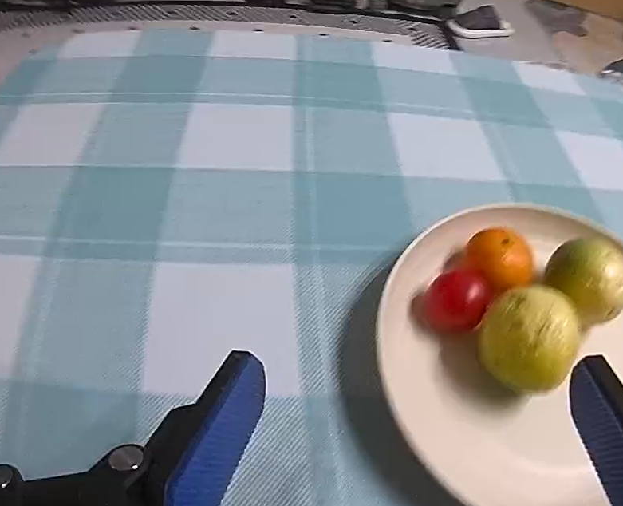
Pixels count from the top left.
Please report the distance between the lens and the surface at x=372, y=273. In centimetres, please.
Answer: 27 centimetres
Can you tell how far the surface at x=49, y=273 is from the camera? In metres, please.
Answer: 0.25 metres
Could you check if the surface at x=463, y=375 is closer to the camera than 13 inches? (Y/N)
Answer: Y
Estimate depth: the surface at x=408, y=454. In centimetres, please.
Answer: 21 centimetres
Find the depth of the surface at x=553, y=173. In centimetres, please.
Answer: 34 centimetres
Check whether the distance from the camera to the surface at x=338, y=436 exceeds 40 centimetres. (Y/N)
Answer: N
